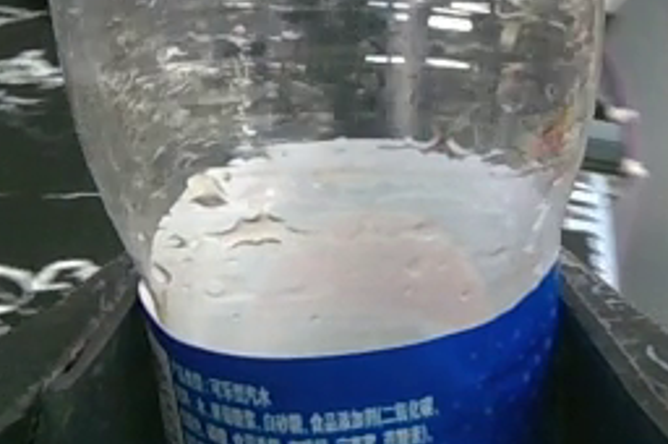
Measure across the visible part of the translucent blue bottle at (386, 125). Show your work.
Actual size ≈ 5.2 cm
Edges: (79, 125), (585, 125)
Size in pixels = 585 − 79 = 506 px
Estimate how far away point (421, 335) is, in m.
0.10
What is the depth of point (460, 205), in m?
0.10
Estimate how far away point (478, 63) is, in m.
0.09
